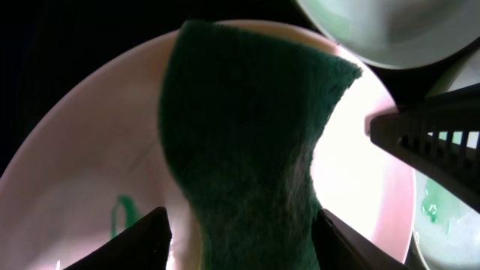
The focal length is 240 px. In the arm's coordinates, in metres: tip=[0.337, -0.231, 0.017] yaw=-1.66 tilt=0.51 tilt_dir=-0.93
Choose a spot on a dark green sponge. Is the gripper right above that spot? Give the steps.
Dark green sponge: at (253, 86)
Where the gripper would land: (239, 221)
Error right in the image ≈ -0.002 m
Error up in the image ≈ 0.051 m
Image right, in the arm's axes = (cos(yaw), sin(yaw)) = (cos(-1.66), sin(-1.66)) = (-0.089, -0.996)
Image up, in the arm's axes = (-sin(yaw), cos(yaw)) = (0.996, -0.089)
Move = error right · image right + error up · image up = -0.002 · (-0.089, -0.996) + 0.051 · (0.996, -0.089) = (0.051, -0.003) m
New position = tip + move = (0.337, -0.231) + (0.051, -0.003) = (0.388, -0.234) m
Length of the move = √(0.051² + (-0.003)²) = 0.051 m
Lined up (within 0.02 m)? 0.051 ≥ 0.02, so no
